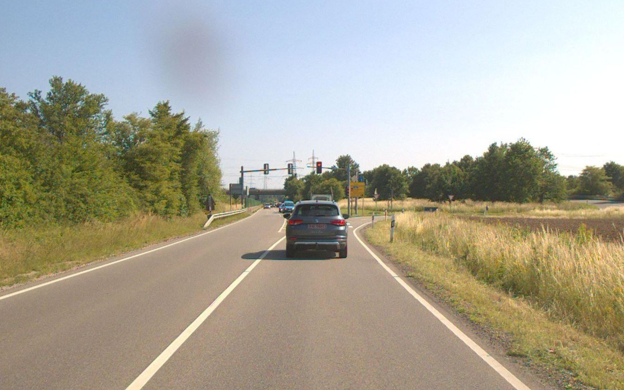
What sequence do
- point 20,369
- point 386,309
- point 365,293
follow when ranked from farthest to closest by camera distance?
point 365,293 → point 386,309 → point 20,369

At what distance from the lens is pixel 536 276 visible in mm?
13727

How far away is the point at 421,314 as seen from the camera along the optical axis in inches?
415

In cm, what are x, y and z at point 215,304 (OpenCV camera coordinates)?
(-146, 159, 1127)

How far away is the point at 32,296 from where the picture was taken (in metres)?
12.0

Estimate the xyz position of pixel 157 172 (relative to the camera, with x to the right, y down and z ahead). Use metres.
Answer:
(-9.23, -1.28, 44.75)

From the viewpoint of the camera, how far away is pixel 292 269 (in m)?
17.5

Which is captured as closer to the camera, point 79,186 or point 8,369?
point 8,369

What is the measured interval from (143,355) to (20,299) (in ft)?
16.5

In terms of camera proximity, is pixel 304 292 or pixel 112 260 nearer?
pixel 304 292

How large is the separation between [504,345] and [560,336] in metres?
0.94

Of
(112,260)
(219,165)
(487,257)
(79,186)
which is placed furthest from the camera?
(219,165)

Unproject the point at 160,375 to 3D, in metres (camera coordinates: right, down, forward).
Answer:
(-1.35, 1.54, 6.62)

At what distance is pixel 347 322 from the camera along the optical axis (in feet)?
31.5

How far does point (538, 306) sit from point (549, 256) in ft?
4.17

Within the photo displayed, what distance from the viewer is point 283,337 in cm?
855

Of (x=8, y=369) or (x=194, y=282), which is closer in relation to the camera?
(x=8, y=369)

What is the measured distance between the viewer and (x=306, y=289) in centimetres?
1340

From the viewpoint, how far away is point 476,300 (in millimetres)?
11938

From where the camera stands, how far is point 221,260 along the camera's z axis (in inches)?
792

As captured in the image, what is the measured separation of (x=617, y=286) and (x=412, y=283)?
16.9 feet

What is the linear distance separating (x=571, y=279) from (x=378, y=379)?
20.7 ft

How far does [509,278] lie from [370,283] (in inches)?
117
